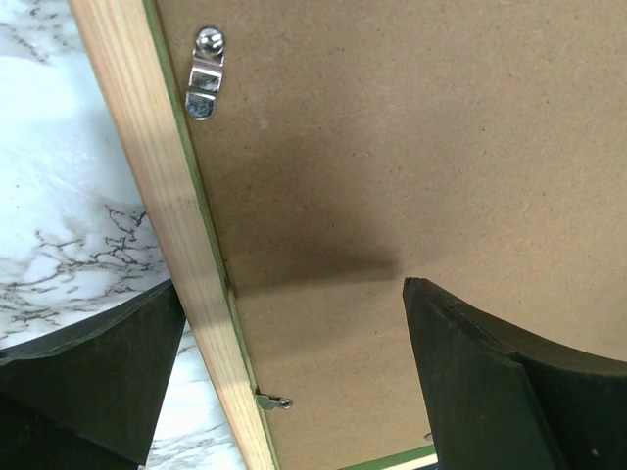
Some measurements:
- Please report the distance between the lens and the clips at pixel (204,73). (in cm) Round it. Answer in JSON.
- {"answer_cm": 11}
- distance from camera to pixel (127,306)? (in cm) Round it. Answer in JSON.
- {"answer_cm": 11}
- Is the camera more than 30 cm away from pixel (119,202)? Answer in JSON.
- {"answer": false}
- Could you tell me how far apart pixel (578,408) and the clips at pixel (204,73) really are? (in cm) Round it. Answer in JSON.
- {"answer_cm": 11}
